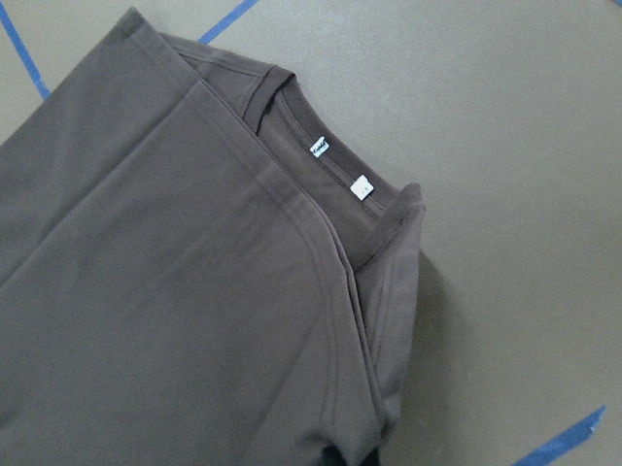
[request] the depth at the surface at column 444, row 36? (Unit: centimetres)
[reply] 33.2 centimetres
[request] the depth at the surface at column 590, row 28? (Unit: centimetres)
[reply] 30.4 centimetres
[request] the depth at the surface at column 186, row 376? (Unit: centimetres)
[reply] 33.4 centimetres
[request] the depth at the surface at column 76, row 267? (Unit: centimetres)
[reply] 38.0 centimetres
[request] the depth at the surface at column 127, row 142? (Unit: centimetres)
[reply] 39.3 centimetres
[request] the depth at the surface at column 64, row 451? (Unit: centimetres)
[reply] 34.5 centimetres
